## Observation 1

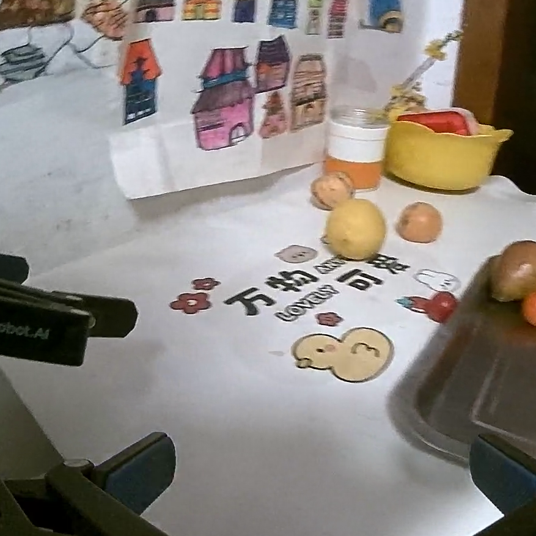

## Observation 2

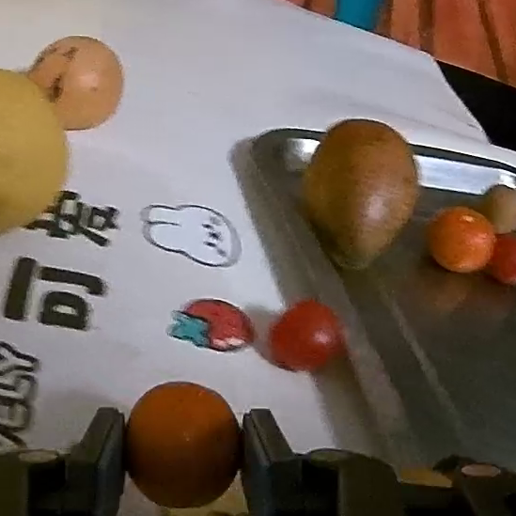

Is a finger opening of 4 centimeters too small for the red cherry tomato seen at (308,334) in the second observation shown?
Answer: no
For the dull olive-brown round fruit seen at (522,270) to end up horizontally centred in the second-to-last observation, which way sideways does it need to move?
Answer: left
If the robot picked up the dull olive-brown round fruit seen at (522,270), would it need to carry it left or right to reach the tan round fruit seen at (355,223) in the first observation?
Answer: left
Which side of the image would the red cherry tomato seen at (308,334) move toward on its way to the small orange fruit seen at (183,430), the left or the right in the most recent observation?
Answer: left
